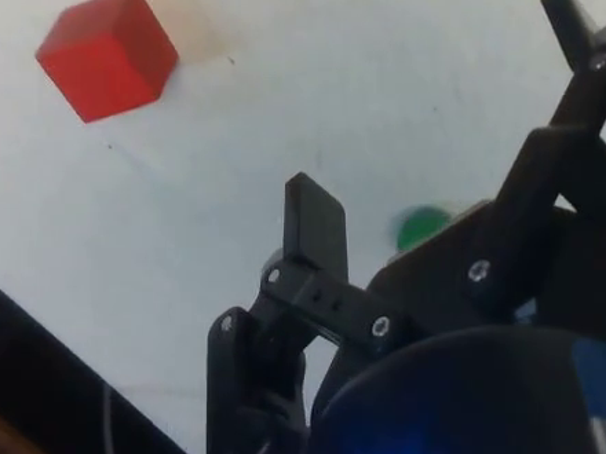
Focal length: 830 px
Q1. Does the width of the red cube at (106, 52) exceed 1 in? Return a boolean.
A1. true

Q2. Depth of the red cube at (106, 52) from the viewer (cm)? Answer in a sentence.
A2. The red cube at (106, 52) sits 43.9 cm from the camera.

